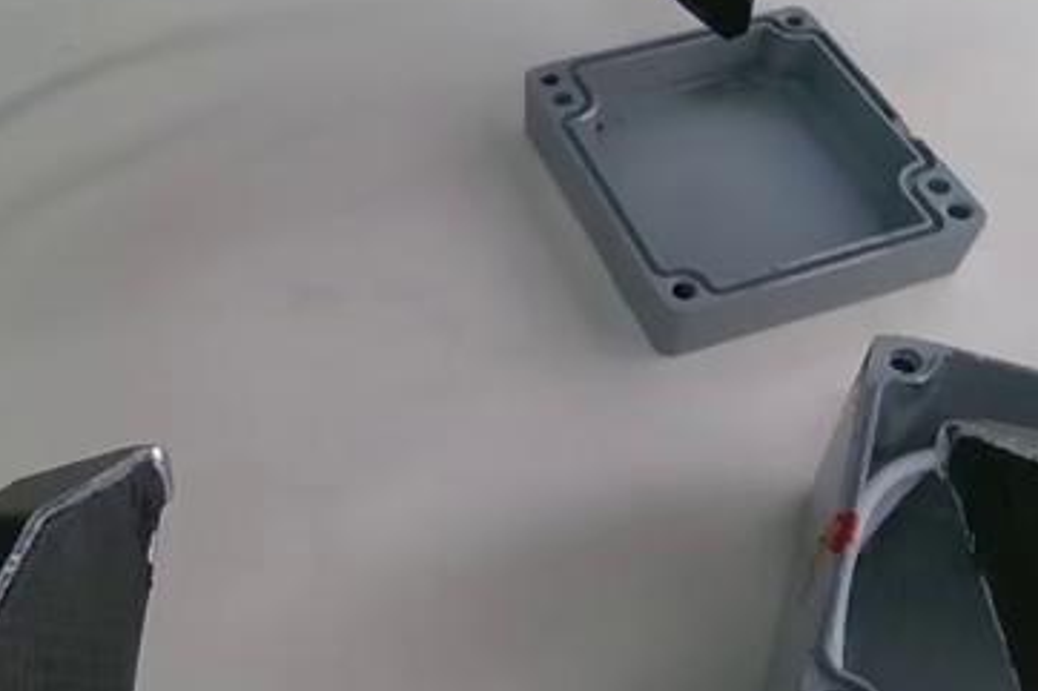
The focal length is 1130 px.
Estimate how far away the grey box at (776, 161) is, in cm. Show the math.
Real span: about 7.3 cm
Edge pixels: (579, 219), (903, 124)
Apparent span = sqrt((903 - 579)^2 + (219 - 124)^2) = 338 px
Distance = focal length * real span / apparent span = 1130 * 7.3 / 338 = 24.4 cm
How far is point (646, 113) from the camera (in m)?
0.26
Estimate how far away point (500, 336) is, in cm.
22.7
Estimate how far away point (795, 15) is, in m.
0.26
